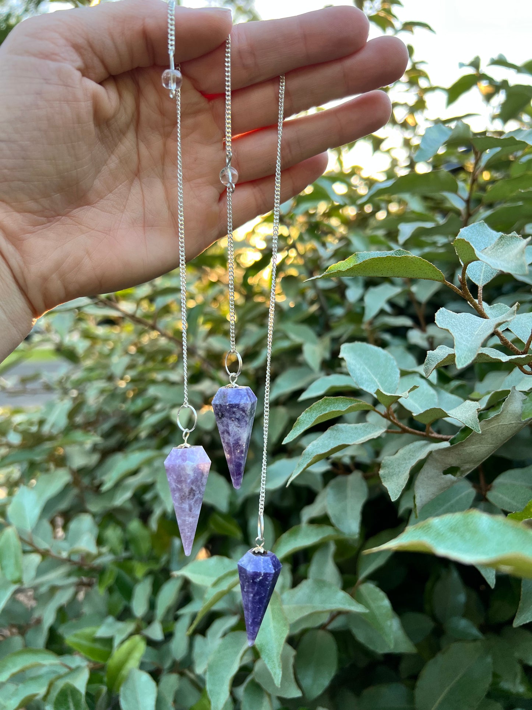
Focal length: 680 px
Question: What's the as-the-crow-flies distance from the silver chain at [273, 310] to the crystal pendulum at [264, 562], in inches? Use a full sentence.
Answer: Going straight from the silver chain at [273, 310] to the crystal pendulum at [264, 562] covers 4.4 inches.

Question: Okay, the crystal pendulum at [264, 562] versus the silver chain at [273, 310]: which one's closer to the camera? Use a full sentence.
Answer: Between the silver chain at [273, 310] and the crystal pendulum at [264, 562], the nearer to the camera turns out to be the crystal pendulum.

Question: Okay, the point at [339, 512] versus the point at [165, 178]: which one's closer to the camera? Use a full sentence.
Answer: In the comparison between the point at [339, 512] and the point at [165, 178], the closer to the camera is the point at [339, 512].

